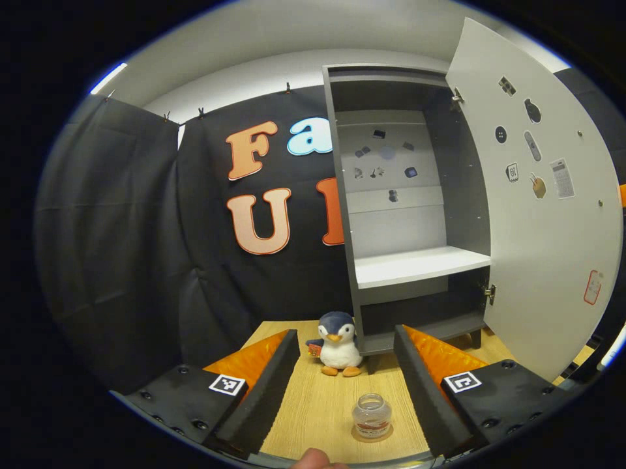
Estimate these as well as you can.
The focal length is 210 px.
**Question:** Where in the image do you see the penguin plush, and how far from the camera (in mm)?
**Answer:** <338, 350>, 490 millimeters

**Question:** Give a pixel on the grey cabinet, and its distance along the optical axis in mm.
**Answer:** <409, 195>, 656 millimeters

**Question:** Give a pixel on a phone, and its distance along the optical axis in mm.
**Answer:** I'd need a view that shows the phone, and this one doesn't.

